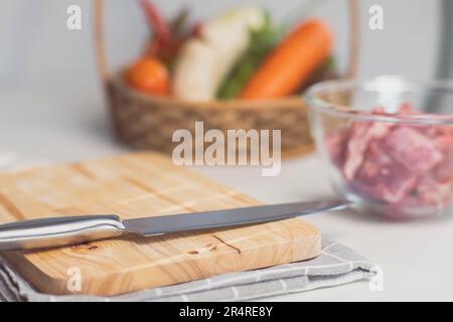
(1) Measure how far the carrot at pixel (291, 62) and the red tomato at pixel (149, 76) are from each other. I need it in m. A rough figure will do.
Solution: 0.2 m
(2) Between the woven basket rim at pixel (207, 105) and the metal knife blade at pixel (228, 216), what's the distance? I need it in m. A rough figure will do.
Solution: 0.3 m
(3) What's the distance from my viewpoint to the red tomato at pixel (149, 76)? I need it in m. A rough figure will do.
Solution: 1.5 m
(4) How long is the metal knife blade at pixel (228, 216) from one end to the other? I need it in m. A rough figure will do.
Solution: 0.2 m
